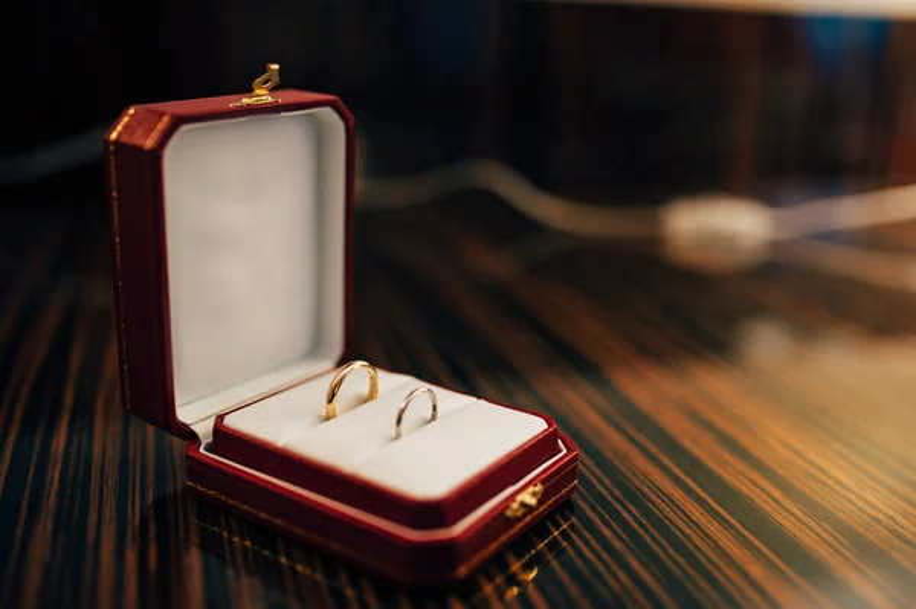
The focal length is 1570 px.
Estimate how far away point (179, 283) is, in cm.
41.8
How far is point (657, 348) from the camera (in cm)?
54.0
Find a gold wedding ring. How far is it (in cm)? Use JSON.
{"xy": [341, 383], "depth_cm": 40.9}
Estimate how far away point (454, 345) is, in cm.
53.7
